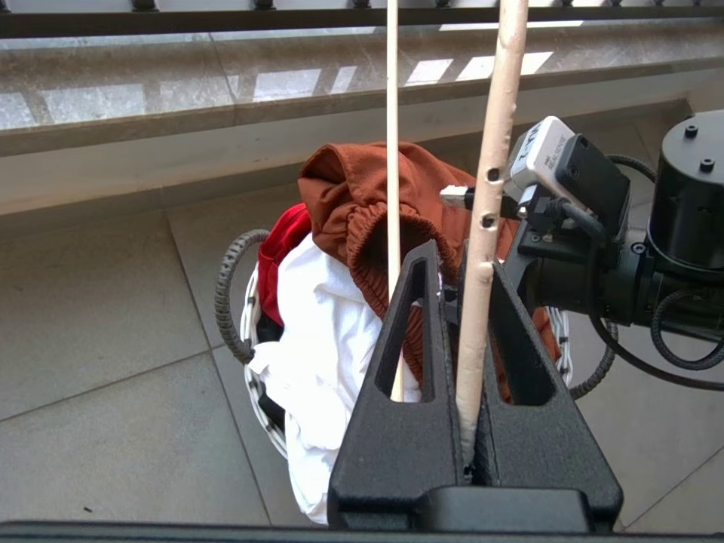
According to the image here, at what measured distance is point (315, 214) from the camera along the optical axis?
41.4 cm

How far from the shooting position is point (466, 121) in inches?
36.78

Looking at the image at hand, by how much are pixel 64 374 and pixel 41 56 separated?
1.339ft

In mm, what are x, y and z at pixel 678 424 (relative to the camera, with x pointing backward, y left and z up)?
(-1036, -712, -346)

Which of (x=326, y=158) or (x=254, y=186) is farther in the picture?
(x=254, y=186)

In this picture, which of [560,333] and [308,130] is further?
[308,130]

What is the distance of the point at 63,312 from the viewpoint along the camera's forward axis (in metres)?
0.724

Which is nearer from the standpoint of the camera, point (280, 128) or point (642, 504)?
point (280, 128)

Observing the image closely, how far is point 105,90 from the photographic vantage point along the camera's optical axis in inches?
21.81

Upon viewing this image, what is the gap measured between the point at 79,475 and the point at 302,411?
0.428 metres

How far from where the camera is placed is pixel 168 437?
72.3 centimetres

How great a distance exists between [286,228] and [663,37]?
951 mm

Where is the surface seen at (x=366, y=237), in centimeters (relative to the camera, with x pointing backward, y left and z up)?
(-35.7, -0.4, 2.5)

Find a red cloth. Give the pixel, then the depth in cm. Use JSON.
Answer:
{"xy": [283, 242], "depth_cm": 47.7}

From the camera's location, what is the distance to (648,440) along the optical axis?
3.271 feet

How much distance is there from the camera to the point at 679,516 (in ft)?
3.191

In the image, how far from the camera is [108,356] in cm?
72.8

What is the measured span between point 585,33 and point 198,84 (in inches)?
27.32
